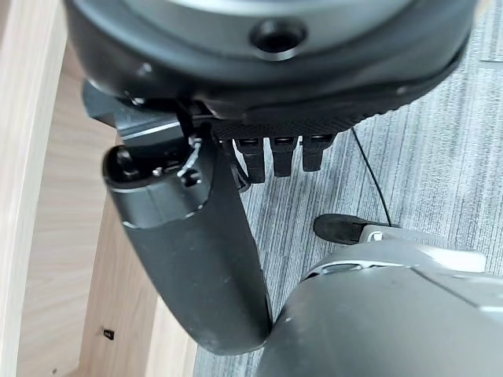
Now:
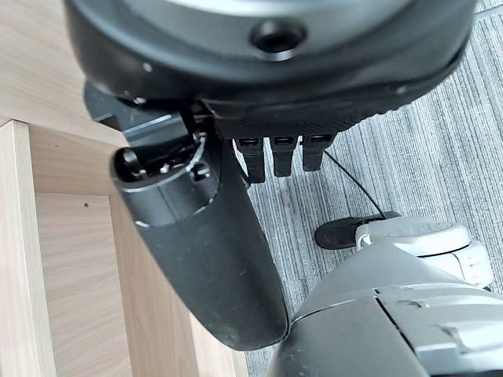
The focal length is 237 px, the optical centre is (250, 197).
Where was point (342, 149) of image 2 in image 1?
[376, 148]
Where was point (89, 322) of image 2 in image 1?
[65, 221]
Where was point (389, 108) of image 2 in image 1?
on the gripper
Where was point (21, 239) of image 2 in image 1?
[32, 103]
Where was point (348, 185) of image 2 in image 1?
[366, 186]
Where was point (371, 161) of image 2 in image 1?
[399, 171]
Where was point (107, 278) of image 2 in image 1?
[95, 186]
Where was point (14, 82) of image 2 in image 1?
out of view
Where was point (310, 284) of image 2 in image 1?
[290, 264]
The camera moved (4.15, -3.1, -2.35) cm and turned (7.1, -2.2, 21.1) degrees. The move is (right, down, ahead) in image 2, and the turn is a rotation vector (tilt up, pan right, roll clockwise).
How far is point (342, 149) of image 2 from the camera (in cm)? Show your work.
In image 1: (376, 148)
Lens distortion: small
With the camera's turn undone = (376, 148) rotated by (-7.1, 2.2, -21.1) degrees = (363, 134)
Parallax in x = 363 - 342 = 21 px
Pixels from centre = 363 - 250 = 113 px
Depth = (focal length * move right - pixels from centre * move ahead) / parallax = (237 * 4.15 - 113 * (-2.35)) / 21 = (983.55 - (-265.55)) / 21 = 1249.1 / 21 = 59.5 cm
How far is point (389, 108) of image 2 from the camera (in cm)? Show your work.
In image 1: it moves with the camera, so can't triangulate
Depth by eye ~ 6.1 cm
